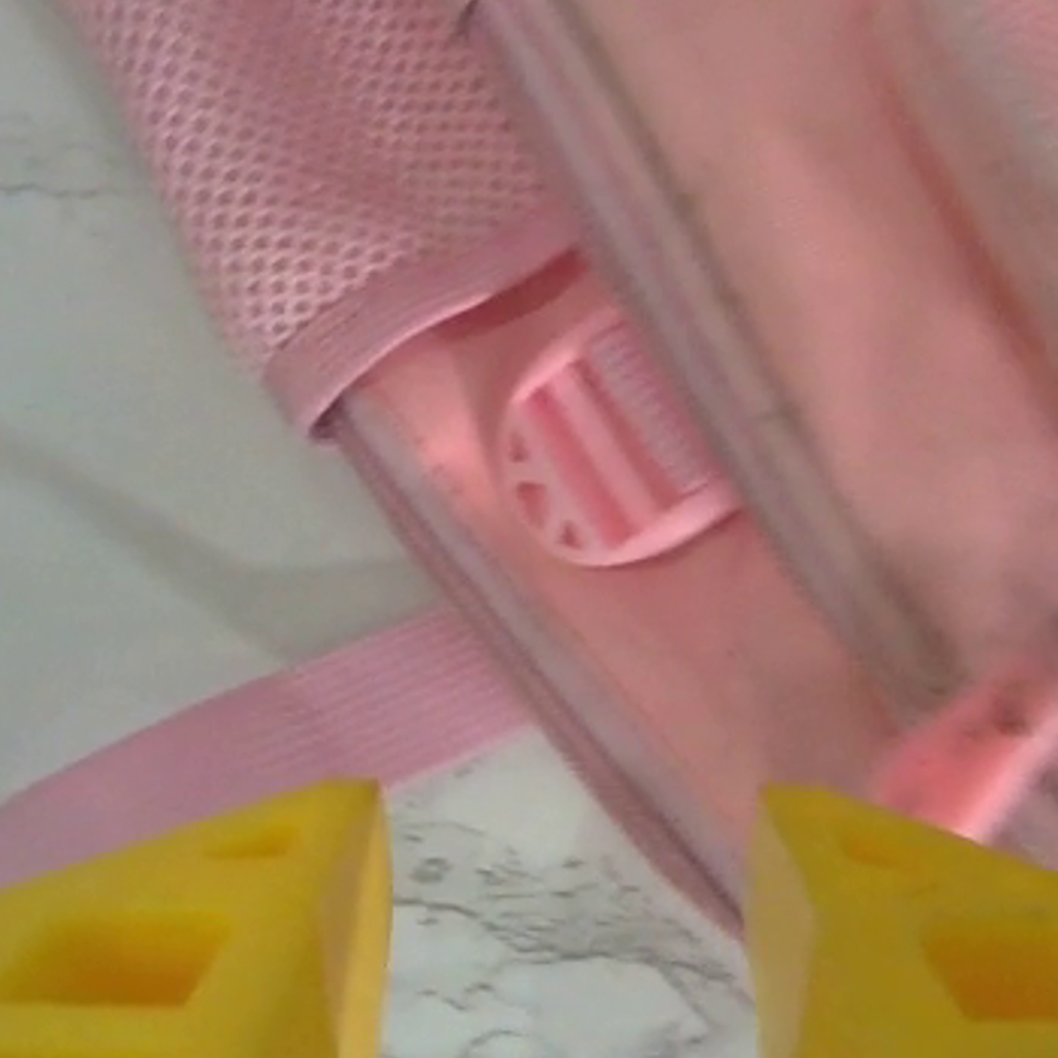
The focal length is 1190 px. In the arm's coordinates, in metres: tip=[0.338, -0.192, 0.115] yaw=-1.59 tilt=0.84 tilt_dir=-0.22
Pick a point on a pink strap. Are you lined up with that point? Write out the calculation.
Pink strap: pixel (204, 760)
Where the gripper would land if lowered vertically: (433, 847)
Offset right in the picture ≈ -0.037 m
Offset up in the picture ≈ 0.013 m
Picture right, in the arm's axes = (cos(yaw), sin(yaw)) = (cos(-1.59), sin(-1.59)) = (-0.019, -1.000)
Picture up, in the arm's axes = (-sin(yaw), cos(yaw)) = (1.000, -0.019)
Move = offset right * picture right + offset up * picture up = -0.037 * (-0.019, -1.000) + 0.013 * (1.000, -0.019) = (0.014, 0.037) m
Target = tip + move = (0.338, -0.192) + (0.014, 0.037) = (0.352, -0.155) m
Distance to move = sqrt(0.014^2 + 0.037^2) = 0.040 m
Lined up (within 0.02 m)? 0.040 >= 0.02, so no
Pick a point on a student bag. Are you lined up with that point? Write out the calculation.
Student bag: pixel (805, 213)
Where the gripper would land if lowered vertically: (433, 847)
Offset right in the picture ≈ 0.029 m
Offset up in the picture ≈ 0.069 m
Picture right, in the arm's axes = (cos(yaw), sin(yaw)) = (cos(-1.59), sin(-1.59)) = (-0.019, -1.000)
Picture up, in the arm's axes = (-sin(yaw), cos(yaw)) = (1.000, -0.019)
Move = offset right * picture right + offset up * picture up = 0.029 * (-0.019, -1.000) + 0.069 * (1.000, -0.019) = (0.068, -0.030) m
Target = tip + move = (0.338, -0.192) + (0.068, -0.030) = (0.406, -0.222) m
Distance to move = sqrt(0.068^2 + (-0.030)^2) = 0.074 m
Lined up (within 0.02 m)? 0.074 >= 0.02, so no
